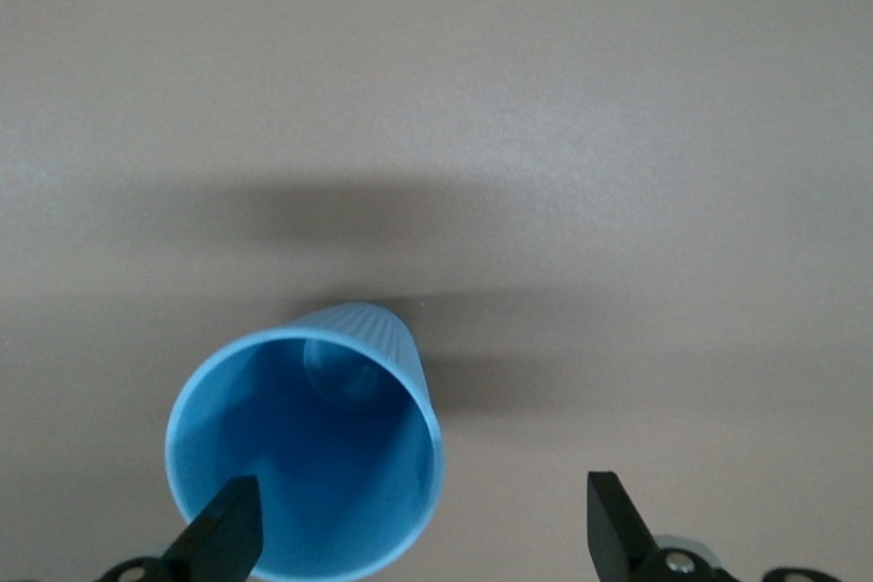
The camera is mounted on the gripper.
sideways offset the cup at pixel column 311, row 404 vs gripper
left by 5.9 cm
